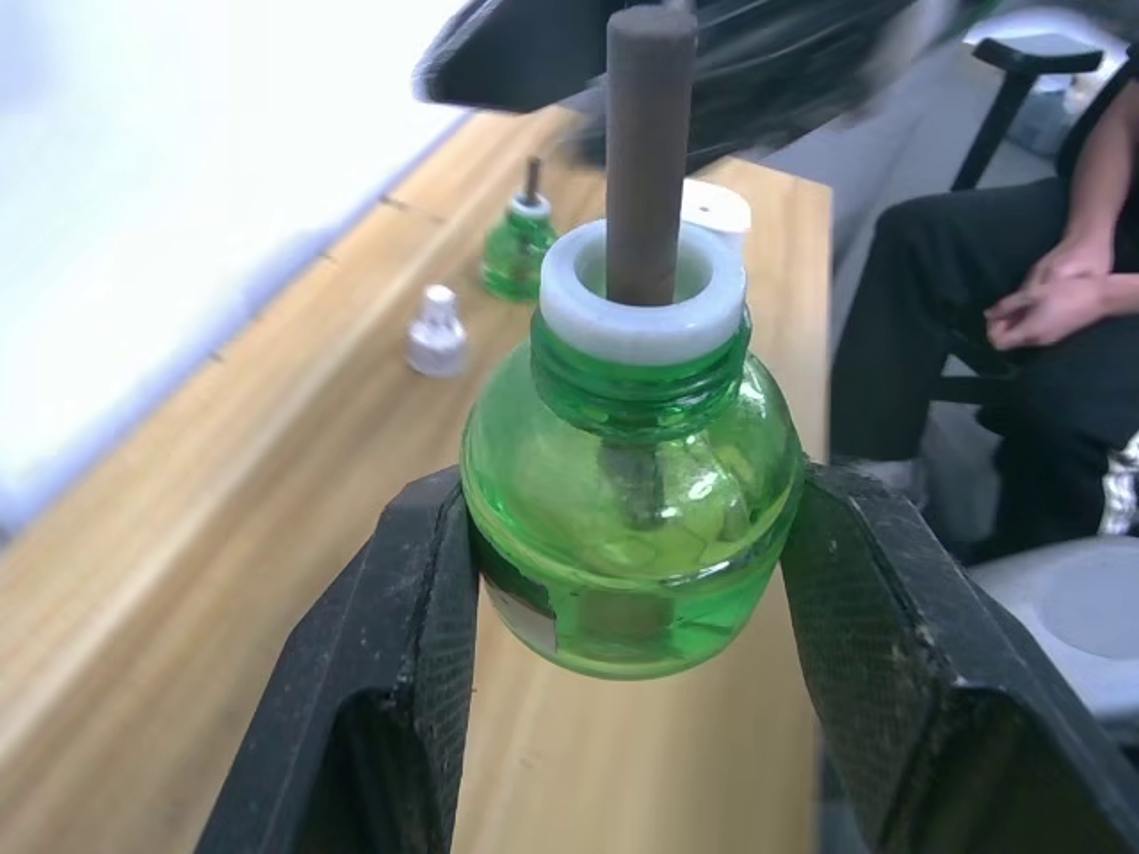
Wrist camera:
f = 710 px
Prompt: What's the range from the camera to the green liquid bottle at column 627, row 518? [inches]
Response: approximately 2.9 in

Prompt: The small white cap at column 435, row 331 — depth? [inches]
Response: approximately 13.0 in

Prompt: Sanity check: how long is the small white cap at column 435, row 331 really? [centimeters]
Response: approximately 4.2 cm

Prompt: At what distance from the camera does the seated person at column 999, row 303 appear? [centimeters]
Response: approximately 87.9 cm

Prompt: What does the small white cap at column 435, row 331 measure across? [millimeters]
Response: approximately 27 mm

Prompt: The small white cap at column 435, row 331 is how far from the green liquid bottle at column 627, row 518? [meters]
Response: approximately 0.269 m

